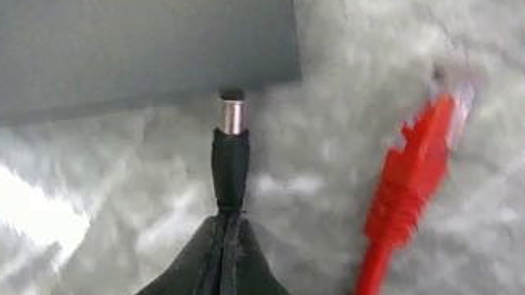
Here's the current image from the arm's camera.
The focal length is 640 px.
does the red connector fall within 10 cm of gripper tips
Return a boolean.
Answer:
True
